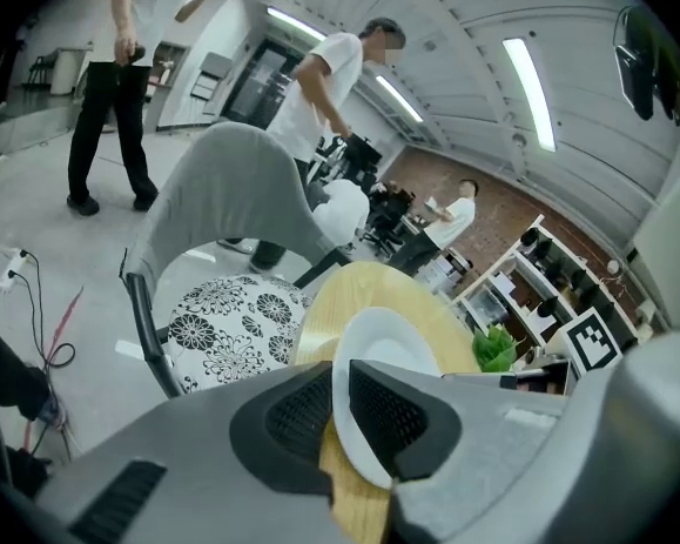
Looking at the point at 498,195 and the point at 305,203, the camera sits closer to the point at 305,203.
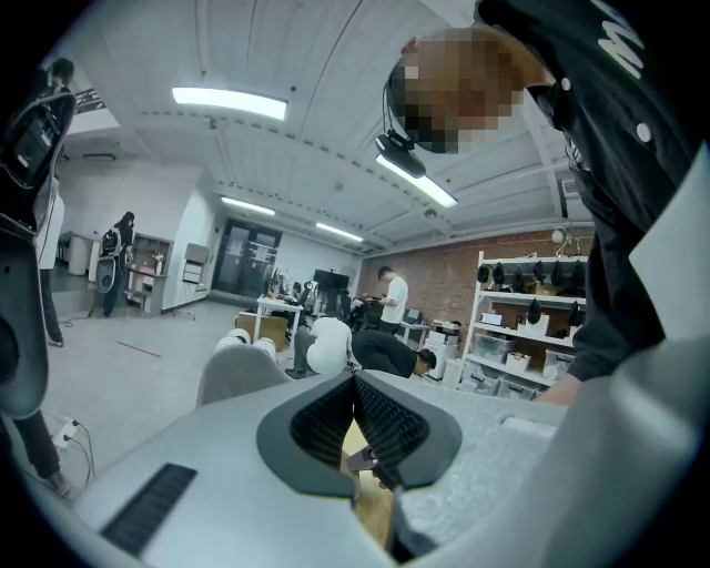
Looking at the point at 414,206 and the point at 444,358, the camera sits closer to the point at 444,358.
